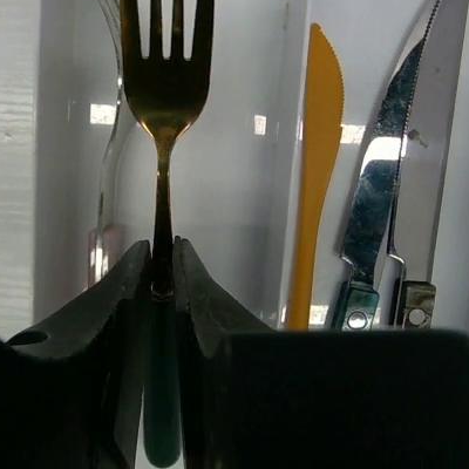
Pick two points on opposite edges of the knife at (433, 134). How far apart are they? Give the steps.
Physical span: about 1.6 cm
Edges: (407, 131), (450, 136)
Apparent span = sqrt((450 - 407)^2 + (136 - 131)^2) = 43 px
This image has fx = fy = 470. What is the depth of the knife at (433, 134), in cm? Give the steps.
Depth = focal length * physical span / apparent span = 470 * 1.6 / 43 = 17.5 cm
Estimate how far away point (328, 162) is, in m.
0.171
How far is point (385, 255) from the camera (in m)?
0.173
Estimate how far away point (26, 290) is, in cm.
18.3
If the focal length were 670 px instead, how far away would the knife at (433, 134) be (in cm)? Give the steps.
Depth = focal length * physical span / apparent span = 670 * 1.6 / 43 = 24.9 cm
